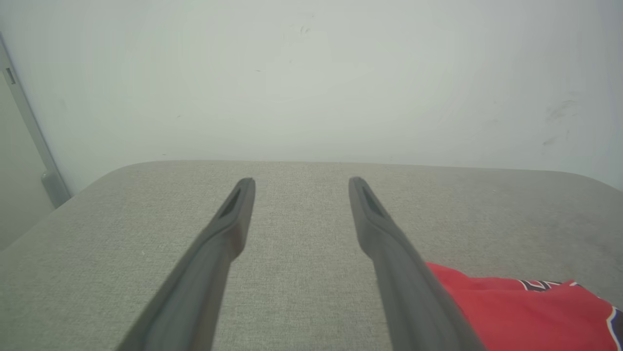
(1) Let me know the depth of the surface at (372, 105). Measure in mm.
Solution: 614 millimetres from the camera.
(2) What's the z-distance of the surface at (361, 285) from the camera (mm)?
Solution: Approximately 240 millimetres.
(3) depth from camera for the surface at (50, 268)
Measure in mm.
Solution: Looks like 243 millimetres.
